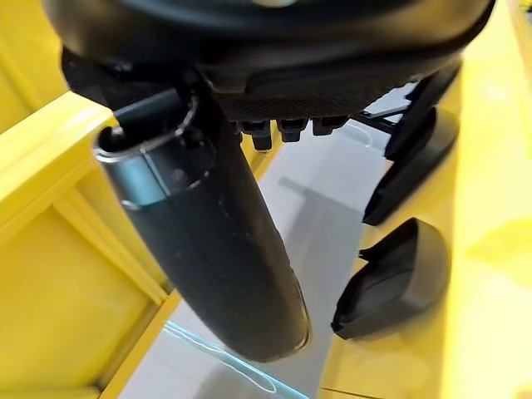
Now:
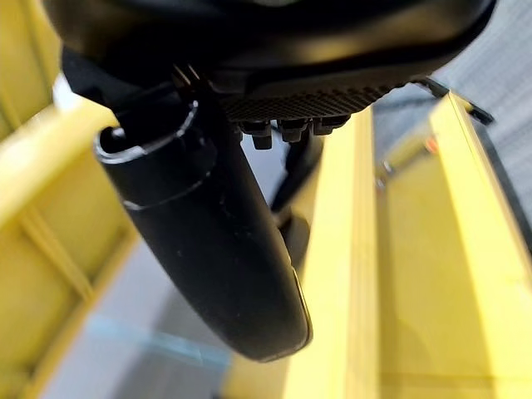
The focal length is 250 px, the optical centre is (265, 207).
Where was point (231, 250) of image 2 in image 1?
on the gripper
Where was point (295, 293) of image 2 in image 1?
on the gripper
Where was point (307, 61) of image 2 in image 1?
on the gripper
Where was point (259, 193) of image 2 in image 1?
on the gripper
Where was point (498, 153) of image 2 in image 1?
out of view
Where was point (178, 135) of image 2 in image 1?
on the gripper
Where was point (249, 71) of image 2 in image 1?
on the gripper
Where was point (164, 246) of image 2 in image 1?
on the gripper
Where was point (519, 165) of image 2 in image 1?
out of view
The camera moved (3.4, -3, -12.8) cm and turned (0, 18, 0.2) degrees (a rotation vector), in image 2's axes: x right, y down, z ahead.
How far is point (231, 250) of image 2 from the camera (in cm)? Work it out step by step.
In image 1: it moves with the camera, so can't triangulate
Estimated depth ≈ 6.7 cm
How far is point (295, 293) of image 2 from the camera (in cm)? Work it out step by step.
In image 1: it moves with the camera, so can't triangulate
Estimated depth ≈ 8.6 cm
